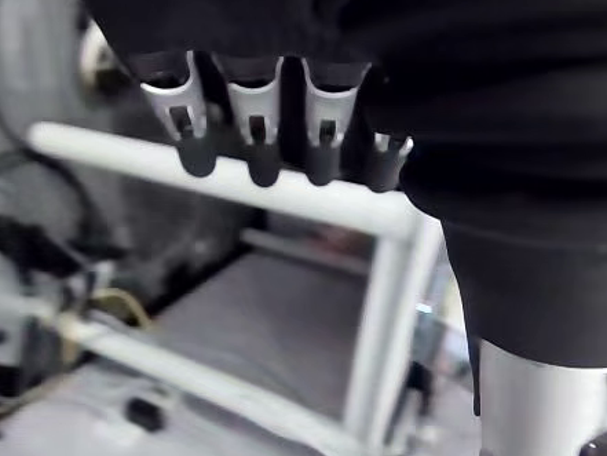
Input: Which is further off, the point at (x=370, y=351) or the point at (x=481, y=120)? Reply in plain English.
Output: It would be the point at (x=370, y=351).
Input: For this photo, is the point at (x=33, y=105) or the point at (x=505, y=141) closer to the camera? Reply in plain English.
Output: It's the point at (x=505, y=141).
Input: Are the camera and the point at (x=426, y=255) separated by more than 70 centimeters? Answer yes or no.
Output: no
Input: Of the point at (x=300, y=433) and the point at (x=69, y=199), which is a longer way from the camera? Reply in plain English.
Output: the point at (x=69, y=199)
